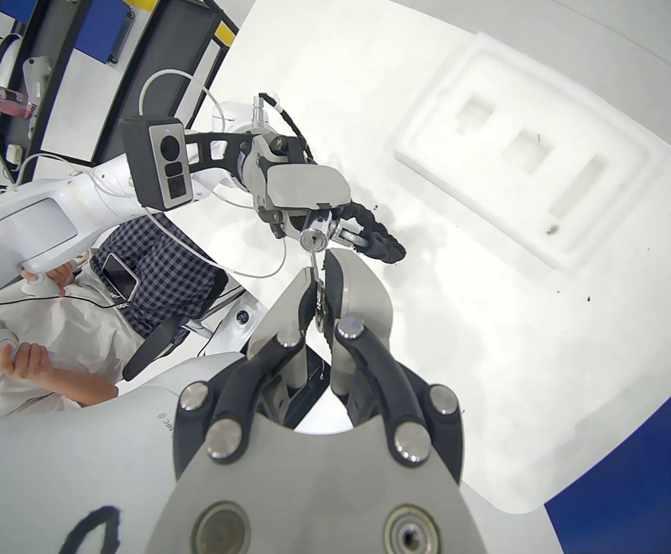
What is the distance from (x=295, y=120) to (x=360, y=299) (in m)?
0.491

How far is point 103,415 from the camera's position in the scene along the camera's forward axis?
297 mm

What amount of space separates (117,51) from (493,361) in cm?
243.4

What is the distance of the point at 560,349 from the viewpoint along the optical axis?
14.19 inches

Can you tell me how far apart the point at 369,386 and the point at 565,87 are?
1.598 ft

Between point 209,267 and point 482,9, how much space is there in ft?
4.410

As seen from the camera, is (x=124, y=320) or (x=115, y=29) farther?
(x=115, y=29)

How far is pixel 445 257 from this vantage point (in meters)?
0.409

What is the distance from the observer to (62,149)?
5.618 ft

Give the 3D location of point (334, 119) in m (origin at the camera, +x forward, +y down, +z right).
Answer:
(0.453, -0.275, 0.011)

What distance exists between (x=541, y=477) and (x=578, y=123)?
55.5 centimetres

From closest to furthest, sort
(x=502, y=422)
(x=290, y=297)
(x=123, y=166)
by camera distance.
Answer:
(x=290, y=297) → (x=123, y=166) → (x=502, y=422)

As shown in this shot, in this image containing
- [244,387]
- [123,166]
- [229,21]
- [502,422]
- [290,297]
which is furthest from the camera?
[229,21]

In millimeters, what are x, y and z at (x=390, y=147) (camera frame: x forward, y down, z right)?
(424, -208, 107)

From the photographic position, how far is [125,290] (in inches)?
26.82

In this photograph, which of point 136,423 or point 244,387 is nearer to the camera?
point 244,387

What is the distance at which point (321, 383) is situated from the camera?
86.1 centimetres

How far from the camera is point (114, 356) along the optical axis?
26.39 inches

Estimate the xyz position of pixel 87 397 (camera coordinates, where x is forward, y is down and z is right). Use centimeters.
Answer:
(59.9, 33.4, -61.8)

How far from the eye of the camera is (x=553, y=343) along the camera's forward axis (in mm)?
363

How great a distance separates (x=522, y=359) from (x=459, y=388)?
11.1cm

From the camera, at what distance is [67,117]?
1.672 m

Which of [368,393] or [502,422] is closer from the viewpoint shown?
[368,393]
